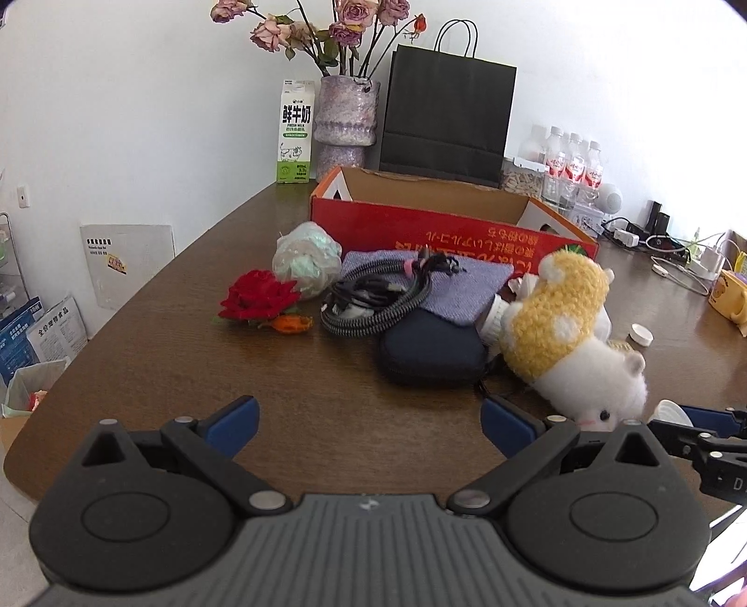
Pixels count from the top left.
closer one (the vase, the purple cloth at 460,298) ... The purple cloth
depth reading for the dark pouch at 426,350 ... 0.216 m
the purple cloth at 460,298 to the red rose at 257,296 dist ... 0.149 m
